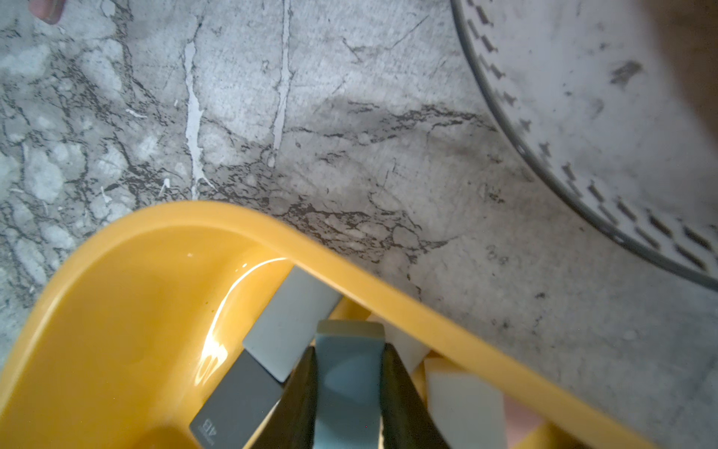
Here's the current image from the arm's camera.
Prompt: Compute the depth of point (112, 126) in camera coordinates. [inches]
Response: roughly 5.7 in

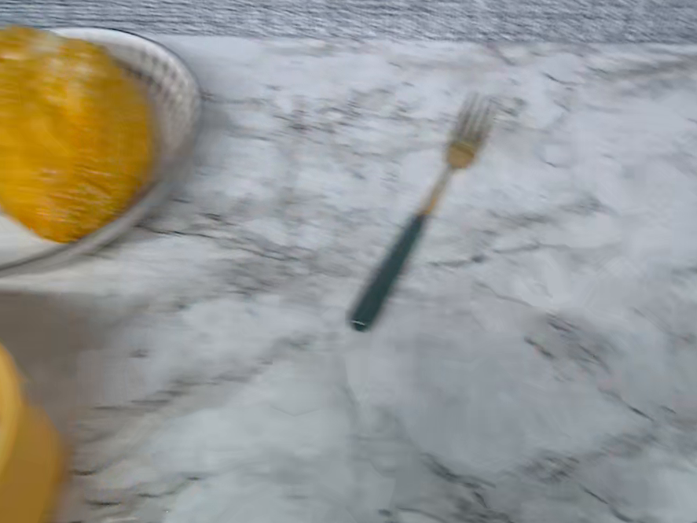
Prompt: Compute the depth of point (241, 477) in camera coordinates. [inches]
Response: roughly 10.3 in

